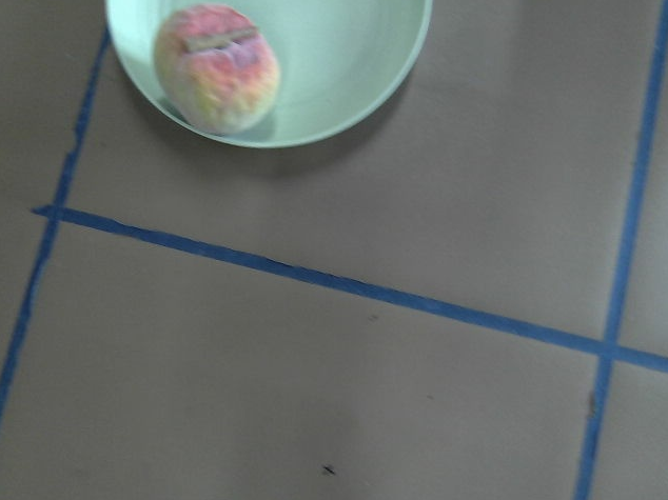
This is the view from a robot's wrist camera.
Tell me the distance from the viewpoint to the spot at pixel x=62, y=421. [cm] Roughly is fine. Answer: 35 cm.
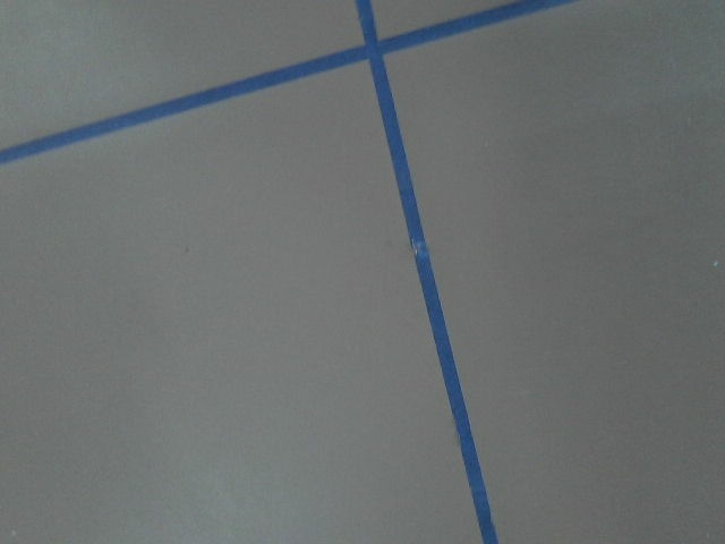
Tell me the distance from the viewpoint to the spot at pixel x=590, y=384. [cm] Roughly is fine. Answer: 35 cm.
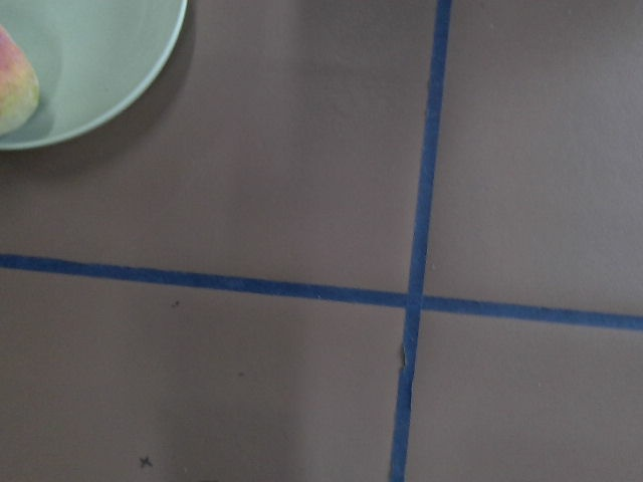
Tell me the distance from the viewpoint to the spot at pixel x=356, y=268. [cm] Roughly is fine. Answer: 32 cm.
